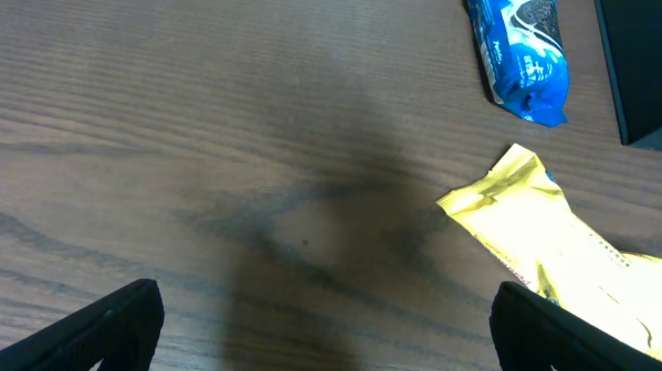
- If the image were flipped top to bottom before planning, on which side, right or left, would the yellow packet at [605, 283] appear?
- right
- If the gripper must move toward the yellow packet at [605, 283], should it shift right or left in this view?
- right
